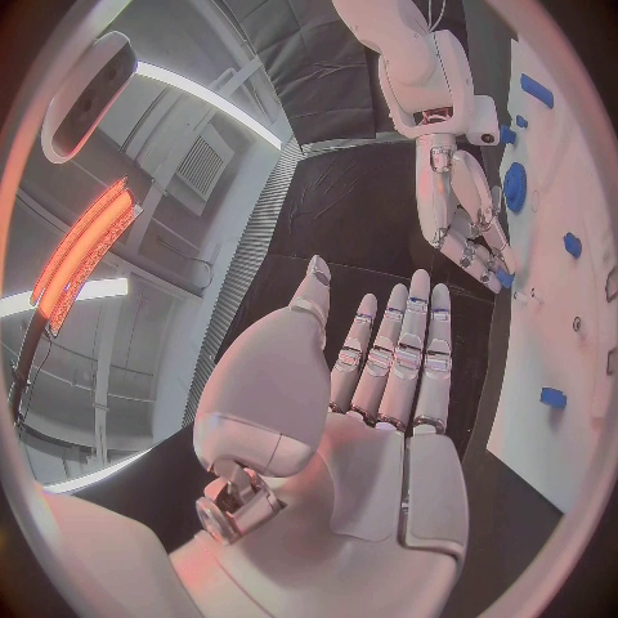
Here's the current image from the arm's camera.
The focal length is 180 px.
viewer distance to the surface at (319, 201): 103.5 cm
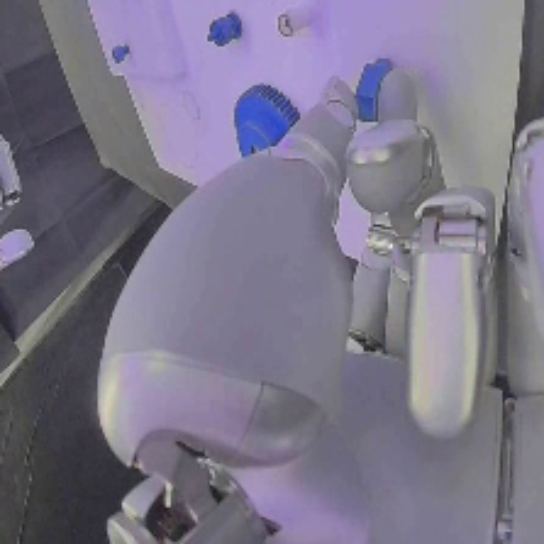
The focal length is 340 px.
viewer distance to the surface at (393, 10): 11.1 cm
